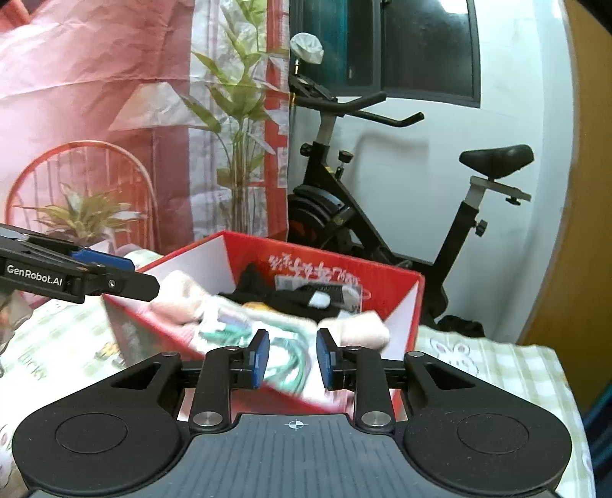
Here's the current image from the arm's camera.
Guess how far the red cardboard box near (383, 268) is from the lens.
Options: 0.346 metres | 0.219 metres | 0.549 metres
0.346 metres
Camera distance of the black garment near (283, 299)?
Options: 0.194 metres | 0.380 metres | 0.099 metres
0.380 metres
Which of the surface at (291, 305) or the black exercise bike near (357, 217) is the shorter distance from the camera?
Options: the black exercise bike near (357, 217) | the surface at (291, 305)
the surface at (291, 305)
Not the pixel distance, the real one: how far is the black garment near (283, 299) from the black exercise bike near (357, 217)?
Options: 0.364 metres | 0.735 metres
0.735 metres
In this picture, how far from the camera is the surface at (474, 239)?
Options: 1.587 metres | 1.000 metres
1.000 metres
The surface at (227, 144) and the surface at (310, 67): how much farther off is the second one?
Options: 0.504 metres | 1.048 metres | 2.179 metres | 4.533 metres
0.504 metres
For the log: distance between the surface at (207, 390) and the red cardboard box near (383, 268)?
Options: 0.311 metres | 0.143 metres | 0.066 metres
0.311 metres
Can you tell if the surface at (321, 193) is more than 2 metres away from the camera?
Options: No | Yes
No
